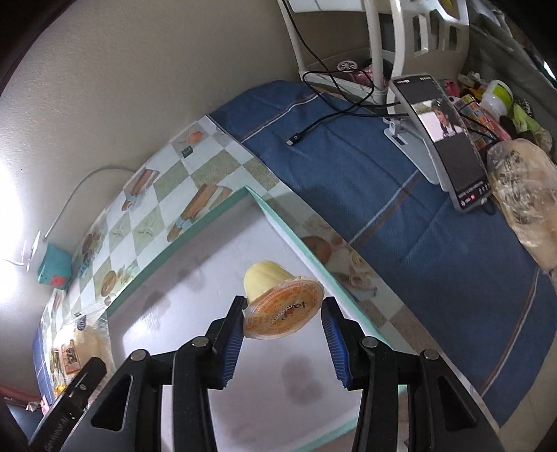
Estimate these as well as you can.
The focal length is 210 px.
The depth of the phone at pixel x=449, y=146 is 15.4 cm.
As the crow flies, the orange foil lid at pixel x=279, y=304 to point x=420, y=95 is 24.8 cm.
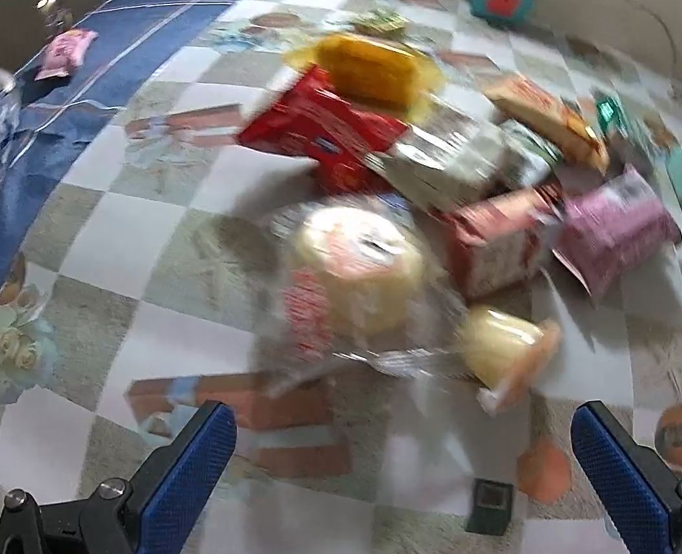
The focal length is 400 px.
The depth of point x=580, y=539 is 12.6 cm.
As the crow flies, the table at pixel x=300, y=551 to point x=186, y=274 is 13.9 cm.
